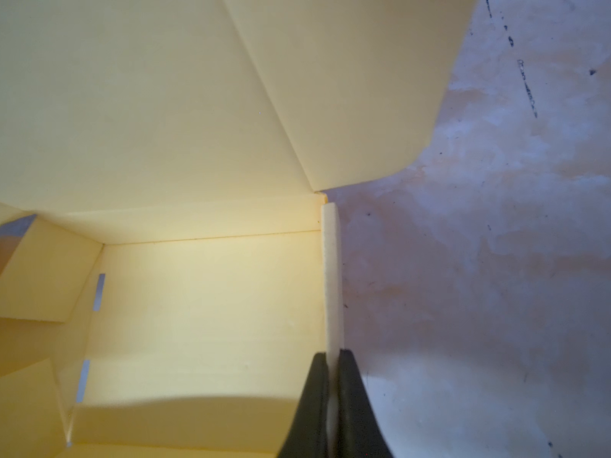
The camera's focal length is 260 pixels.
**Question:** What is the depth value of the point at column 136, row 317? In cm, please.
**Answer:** Approx. 15 cm.

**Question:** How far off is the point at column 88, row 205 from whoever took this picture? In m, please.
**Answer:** Approx. 0.11 m.

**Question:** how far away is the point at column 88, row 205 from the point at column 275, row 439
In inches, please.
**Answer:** Approx. 5 in.

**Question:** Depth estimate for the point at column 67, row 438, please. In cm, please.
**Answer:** Approx. 15 cm.

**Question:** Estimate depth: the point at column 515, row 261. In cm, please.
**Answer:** Approx. 13 cm.

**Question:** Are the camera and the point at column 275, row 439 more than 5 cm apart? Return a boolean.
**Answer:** True

